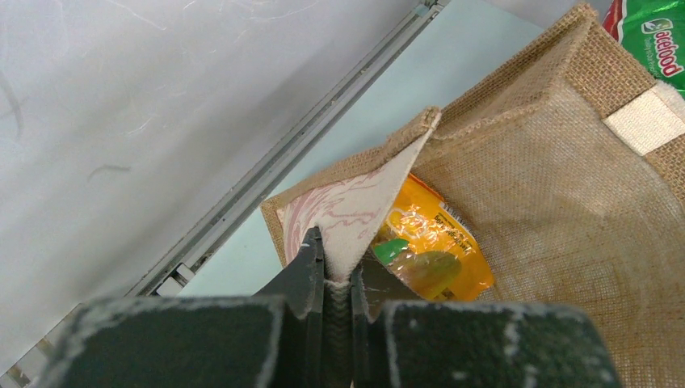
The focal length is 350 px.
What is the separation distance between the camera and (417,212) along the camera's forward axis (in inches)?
11.84

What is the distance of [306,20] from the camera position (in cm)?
40.1

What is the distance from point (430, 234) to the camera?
0.300 meters

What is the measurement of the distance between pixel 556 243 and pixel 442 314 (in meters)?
0.301

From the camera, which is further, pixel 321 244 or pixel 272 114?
pixel 272 114

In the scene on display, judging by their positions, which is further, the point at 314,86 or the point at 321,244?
the point at 314,86

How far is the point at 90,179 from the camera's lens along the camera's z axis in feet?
0.938

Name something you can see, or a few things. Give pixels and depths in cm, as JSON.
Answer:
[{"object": "packet", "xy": [431, 246], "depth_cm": 30.0}]

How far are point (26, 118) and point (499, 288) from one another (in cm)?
38.7

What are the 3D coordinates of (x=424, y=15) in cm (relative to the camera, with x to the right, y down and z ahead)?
(14.2, -31.9, 61.6)

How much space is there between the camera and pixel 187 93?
31.8cm

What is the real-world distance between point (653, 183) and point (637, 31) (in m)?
0.114

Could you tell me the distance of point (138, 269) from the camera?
1.321 feet

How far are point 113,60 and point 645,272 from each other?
405 millimetres

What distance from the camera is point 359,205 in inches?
4.70

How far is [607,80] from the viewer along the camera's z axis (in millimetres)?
190

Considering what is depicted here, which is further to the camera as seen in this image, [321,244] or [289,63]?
[289,63]

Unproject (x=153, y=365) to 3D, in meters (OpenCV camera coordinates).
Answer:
(-0.017, 0.015, 0.031)
